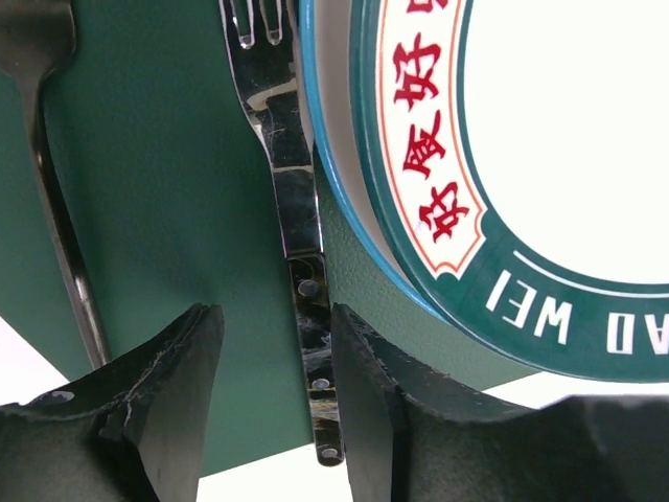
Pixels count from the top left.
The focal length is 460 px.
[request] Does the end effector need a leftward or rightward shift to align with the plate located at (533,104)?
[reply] right
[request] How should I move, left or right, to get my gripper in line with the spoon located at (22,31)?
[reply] left
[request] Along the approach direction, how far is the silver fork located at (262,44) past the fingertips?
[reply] 0.032 m
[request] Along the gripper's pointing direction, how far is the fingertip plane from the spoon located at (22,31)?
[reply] 0.032 m
